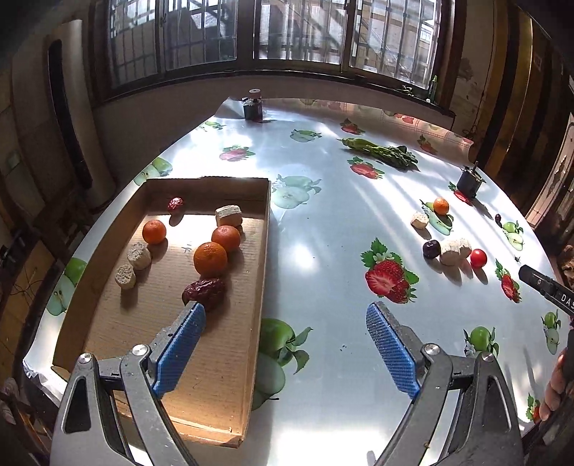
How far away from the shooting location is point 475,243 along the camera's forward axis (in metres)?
0.287

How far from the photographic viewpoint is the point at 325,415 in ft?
0.458

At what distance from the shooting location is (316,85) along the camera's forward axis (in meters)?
1.011

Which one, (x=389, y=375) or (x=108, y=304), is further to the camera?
(x=108, y=304)

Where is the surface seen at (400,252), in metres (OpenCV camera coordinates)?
(0.151, 0.015, 0.265)

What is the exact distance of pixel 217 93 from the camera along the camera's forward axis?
108.2cm

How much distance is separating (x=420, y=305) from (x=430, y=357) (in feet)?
0.597

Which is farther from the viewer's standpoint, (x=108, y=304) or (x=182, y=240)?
(x=182, y=240)

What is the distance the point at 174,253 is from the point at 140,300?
7.2cm

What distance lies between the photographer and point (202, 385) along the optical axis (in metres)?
0.148

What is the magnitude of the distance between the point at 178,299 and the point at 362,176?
0.361 meters

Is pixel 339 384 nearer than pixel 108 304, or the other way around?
pixel 339 384

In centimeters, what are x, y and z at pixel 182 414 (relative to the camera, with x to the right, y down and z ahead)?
(-8.7, 14.6, 12.7)

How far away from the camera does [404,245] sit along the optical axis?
0.896ft

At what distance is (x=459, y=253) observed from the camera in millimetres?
232

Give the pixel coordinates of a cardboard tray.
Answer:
[259,258]

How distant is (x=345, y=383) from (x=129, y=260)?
256 millimetres

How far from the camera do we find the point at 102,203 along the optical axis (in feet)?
4.461
